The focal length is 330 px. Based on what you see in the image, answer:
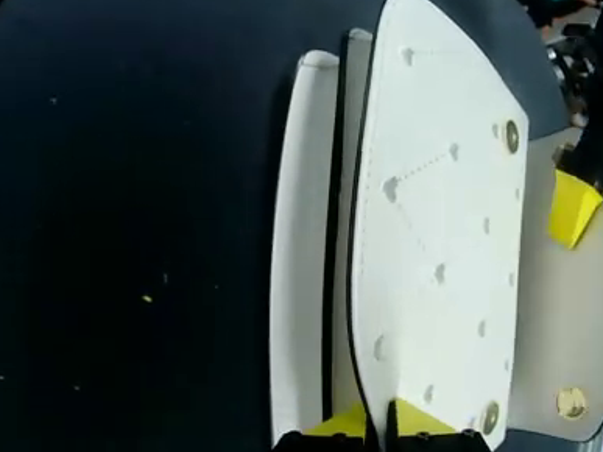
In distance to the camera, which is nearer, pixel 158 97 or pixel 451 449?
pixel 451 449

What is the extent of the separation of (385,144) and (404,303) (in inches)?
2.00

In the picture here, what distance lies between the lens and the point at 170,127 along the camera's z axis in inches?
5.16

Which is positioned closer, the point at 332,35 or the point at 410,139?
the point at 410,139

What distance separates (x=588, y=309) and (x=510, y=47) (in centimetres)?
39.7

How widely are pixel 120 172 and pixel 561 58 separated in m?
2.204

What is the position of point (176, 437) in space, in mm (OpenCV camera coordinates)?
(-55, 79, 105)

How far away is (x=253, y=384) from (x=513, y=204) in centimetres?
15.2

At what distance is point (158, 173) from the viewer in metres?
0.126

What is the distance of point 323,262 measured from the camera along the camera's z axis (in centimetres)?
15.0

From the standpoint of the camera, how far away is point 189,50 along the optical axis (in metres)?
0.140

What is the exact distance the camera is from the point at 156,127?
128 mm

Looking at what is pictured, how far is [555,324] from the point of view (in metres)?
0.133

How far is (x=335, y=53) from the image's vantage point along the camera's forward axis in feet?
0.597

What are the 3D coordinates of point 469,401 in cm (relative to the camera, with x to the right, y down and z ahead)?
(7.3, 7.9, 11.9)

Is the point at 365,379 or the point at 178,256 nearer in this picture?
the point at 365,379

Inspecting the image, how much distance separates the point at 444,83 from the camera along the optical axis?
0.113 metres

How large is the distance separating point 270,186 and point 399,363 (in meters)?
0.092

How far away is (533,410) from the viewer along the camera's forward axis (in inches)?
5.19

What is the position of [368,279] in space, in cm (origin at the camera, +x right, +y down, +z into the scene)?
(1.9, 1.5, 9.2)

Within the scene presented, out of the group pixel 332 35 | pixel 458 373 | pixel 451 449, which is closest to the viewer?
pixel 451 449

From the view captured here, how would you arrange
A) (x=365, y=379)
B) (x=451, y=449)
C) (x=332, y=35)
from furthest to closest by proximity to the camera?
(x=332, y=35)
(x=365, y=379)
(x=451, y=449)
